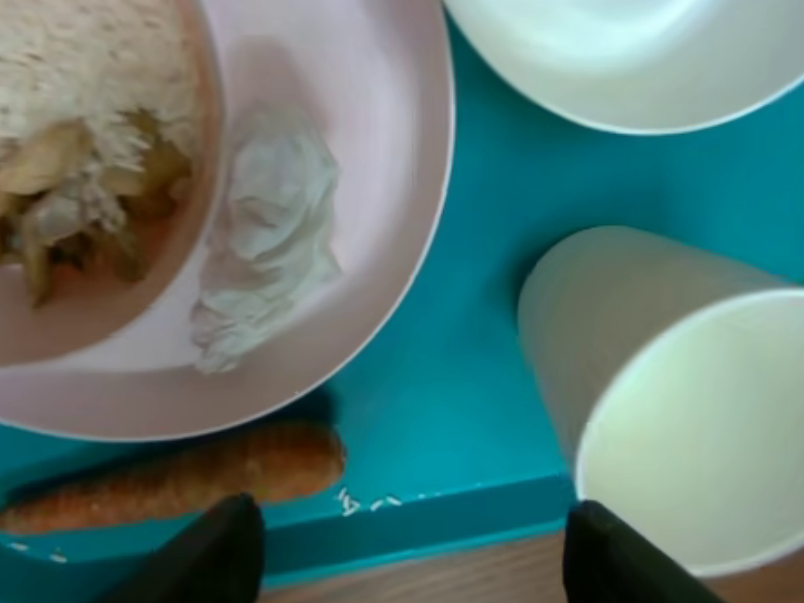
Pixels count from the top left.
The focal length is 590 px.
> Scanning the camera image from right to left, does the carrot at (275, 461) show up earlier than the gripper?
No.
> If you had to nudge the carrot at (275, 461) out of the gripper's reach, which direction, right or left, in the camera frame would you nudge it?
Left.
